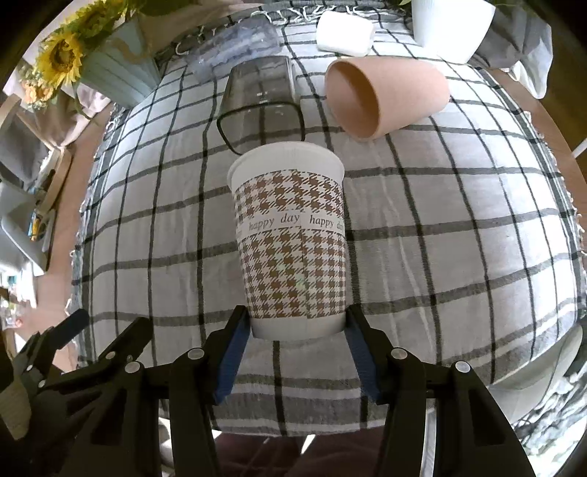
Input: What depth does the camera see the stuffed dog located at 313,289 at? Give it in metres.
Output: stuffed dog not found
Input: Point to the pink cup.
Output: 385,98
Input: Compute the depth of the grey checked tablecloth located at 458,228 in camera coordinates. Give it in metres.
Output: 0.149
